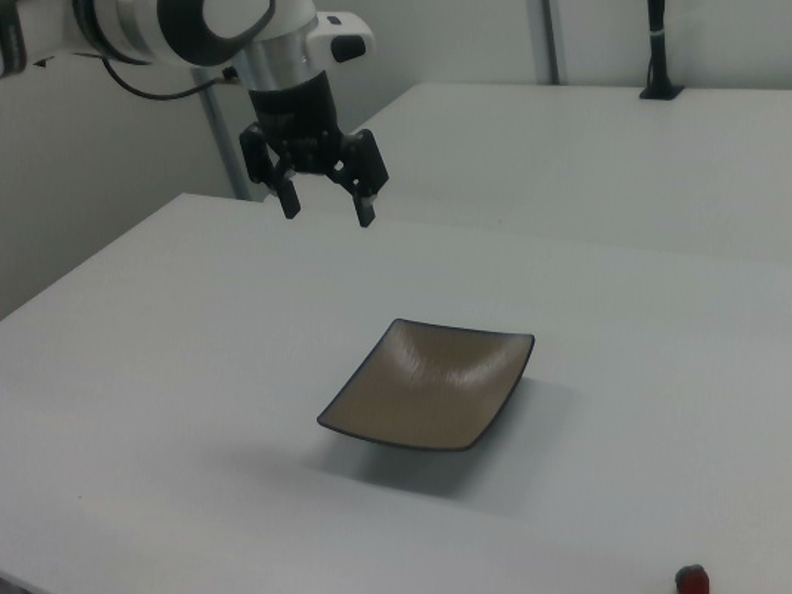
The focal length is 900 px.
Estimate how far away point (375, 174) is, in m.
0.895
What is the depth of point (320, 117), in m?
0.849
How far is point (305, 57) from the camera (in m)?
0.806
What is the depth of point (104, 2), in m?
0.703
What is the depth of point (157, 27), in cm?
68.5
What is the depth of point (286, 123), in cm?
83.8
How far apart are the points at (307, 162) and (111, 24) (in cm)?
23.6
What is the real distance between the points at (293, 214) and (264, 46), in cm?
22.3
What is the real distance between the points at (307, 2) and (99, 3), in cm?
17.6
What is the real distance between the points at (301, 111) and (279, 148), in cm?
7.6
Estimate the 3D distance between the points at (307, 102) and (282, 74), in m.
0.039
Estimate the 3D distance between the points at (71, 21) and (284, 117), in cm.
19.4
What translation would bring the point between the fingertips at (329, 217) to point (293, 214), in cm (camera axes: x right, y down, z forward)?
-4.0, -0.4, 1.4
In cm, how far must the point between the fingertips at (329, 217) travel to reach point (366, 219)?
5.1
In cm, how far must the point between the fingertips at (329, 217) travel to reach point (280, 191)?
5.6
